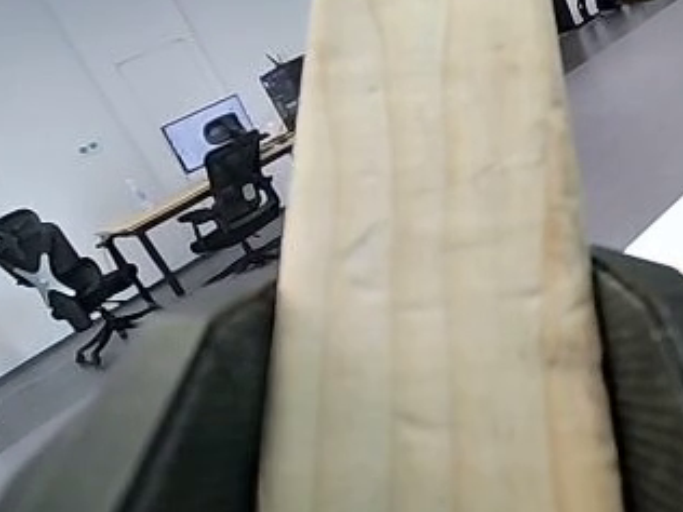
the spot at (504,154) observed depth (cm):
8.5
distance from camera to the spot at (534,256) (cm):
7.9
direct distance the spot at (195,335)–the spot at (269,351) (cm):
1.1
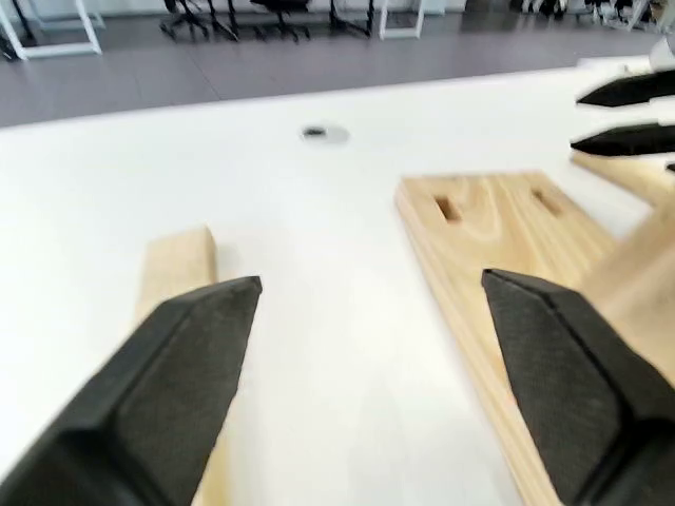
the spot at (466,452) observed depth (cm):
16.3
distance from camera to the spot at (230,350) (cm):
8.1
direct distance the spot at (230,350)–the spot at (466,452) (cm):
14.2
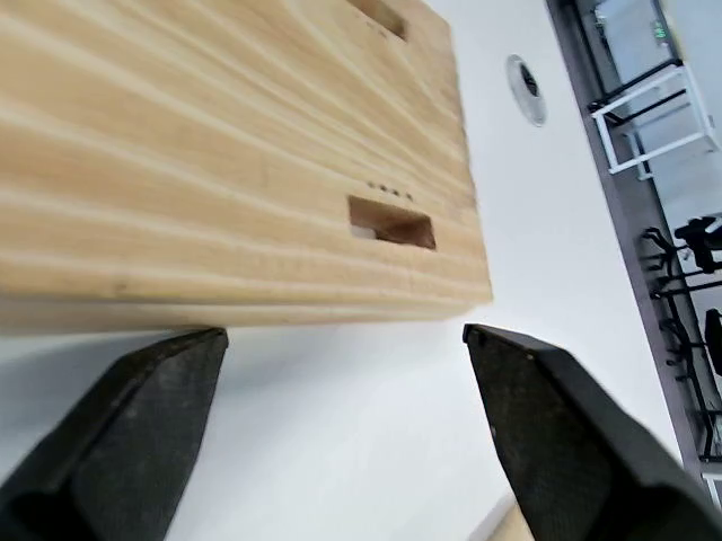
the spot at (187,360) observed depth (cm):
7.6
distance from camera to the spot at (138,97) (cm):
7.4
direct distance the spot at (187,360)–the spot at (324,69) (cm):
10.0
